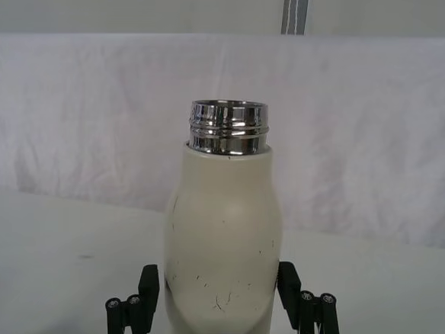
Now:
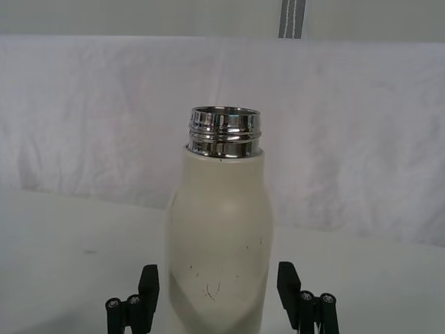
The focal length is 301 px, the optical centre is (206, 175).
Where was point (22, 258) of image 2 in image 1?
[16, 263]
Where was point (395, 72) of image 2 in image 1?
[402, 70]
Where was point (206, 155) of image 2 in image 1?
[209, 152]
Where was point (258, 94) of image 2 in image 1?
[261, 93]
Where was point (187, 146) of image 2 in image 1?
[187, 144]
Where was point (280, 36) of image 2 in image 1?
[282, 32]
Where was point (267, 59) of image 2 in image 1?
[269, 56]
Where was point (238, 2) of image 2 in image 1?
[239, 0]
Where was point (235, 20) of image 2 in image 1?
[236, 19]
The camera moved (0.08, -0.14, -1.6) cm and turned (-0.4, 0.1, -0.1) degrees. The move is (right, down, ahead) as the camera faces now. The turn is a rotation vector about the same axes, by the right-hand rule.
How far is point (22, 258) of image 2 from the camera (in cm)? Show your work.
In image 1: (16, 263)
Lens distortion: small
Without the rotation = (16, 263) rotated by (0.4, -0.1, 0.1) degrees = (15, 260)
Shift in x = 15 - 22 = -7 px, too small to triangulate
Depth by eye: about 40.5 cm
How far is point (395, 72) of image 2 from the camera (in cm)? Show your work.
In image 1: (402, 70)
Lens distortion: small
Without the rotation = (402, 70) rotated by (0.4, -0.1, 0.1) degrees = (402, 68)
Shift in x = 402 - 395 = 7 px, too small to triangulate
Depth by eye: about 48.3 cm
